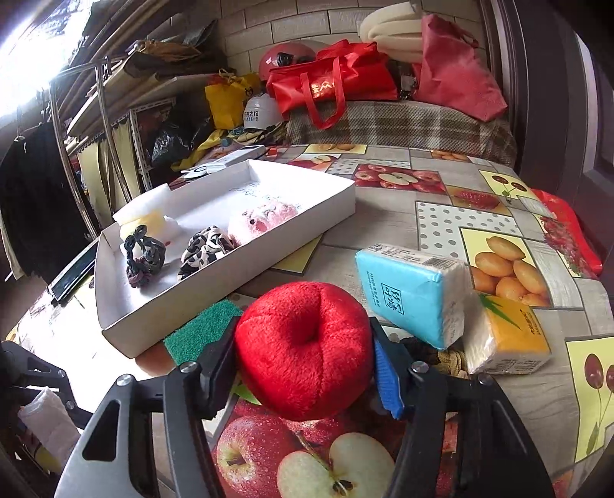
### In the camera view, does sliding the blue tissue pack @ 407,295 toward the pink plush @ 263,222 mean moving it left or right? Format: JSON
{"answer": "left"}

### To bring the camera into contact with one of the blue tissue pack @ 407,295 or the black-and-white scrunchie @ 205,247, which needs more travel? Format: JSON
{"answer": "the black-and-white scrunchie"}

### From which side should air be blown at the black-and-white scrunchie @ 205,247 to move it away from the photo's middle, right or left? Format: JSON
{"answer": "right"}

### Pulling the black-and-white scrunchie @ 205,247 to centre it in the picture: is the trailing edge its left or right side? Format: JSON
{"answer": "left"}

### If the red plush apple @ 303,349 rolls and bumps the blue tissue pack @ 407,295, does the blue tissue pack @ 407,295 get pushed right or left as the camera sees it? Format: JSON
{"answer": "right"}

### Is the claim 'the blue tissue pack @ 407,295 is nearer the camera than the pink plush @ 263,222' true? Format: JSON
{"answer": "yes"}

